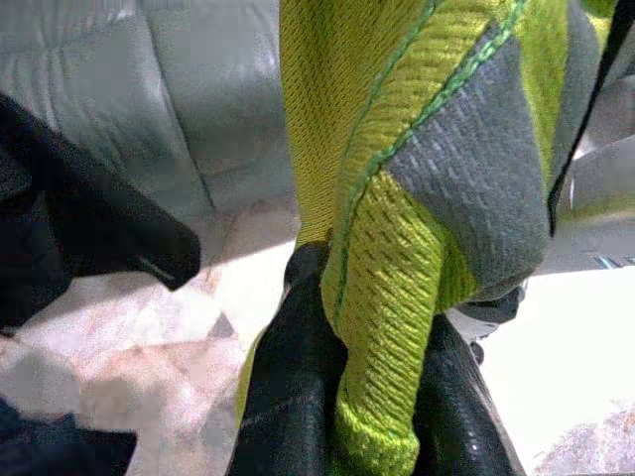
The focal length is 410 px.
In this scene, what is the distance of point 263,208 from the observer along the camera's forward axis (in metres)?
0.885

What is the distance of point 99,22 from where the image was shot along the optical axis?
60.0 cm

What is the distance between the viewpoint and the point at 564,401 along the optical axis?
0.815m

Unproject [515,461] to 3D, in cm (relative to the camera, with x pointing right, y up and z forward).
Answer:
(2.6, -3.0, 5.3)

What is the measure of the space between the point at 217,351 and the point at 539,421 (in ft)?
2.152

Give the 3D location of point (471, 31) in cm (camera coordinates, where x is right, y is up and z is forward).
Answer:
(1.9, 2.6, 5.0)

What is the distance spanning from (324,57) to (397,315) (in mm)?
64

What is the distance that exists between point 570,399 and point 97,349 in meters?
0.957

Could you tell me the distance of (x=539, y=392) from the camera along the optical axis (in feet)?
2.692

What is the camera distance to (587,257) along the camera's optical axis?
0.308 meters

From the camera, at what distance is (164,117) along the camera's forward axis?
547mm

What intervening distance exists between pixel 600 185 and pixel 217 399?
667 mm

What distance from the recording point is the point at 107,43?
1.852 feet

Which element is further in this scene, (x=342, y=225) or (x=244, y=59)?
(x=244, y=59)

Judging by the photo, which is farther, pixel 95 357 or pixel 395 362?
pixel 95 357

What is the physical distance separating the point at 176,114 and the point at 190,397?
490 mm

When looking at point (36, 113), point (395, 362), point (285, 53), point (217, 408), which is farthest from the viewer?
point (217, 408)

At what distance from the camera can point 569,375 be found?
2.744 ft

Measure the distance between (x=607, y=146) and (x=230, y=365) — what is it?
66.3 centimetres

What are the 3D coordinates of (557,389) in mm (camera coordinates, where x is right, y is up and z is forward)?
(492, -317, 824)

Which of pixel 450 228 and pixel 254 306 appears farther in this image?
pixel 254 306

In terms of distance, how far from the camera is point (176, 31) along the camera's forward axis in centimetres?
58.6

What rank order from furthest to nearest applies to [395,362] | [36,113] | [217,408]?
[217,408]
[36,113]
[395,362]
